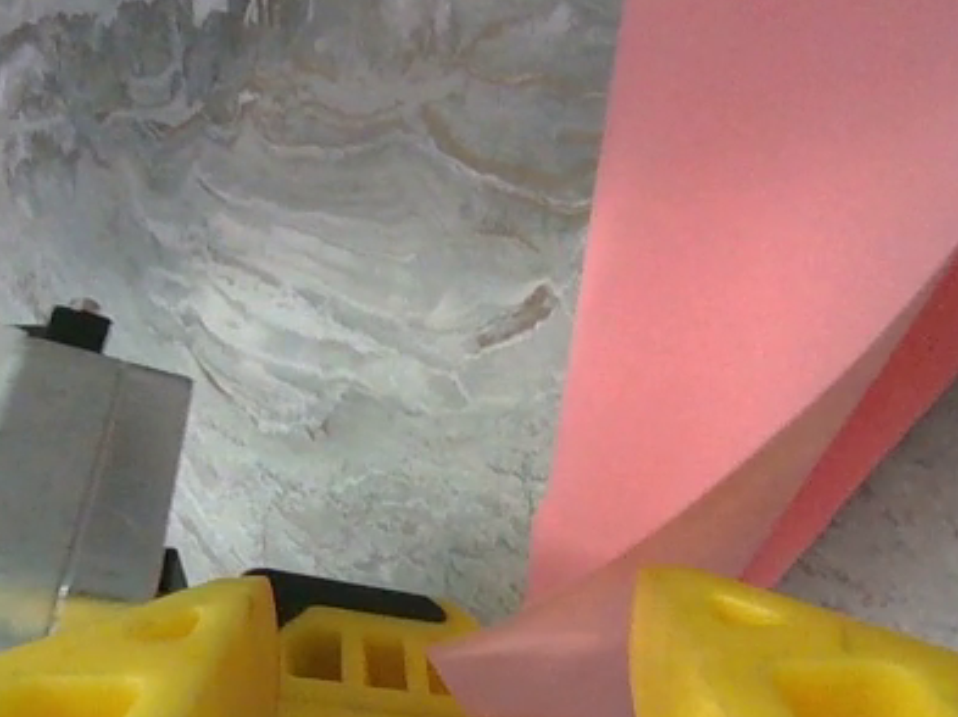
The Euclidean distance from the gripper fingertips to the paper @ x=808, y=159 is 3 in.
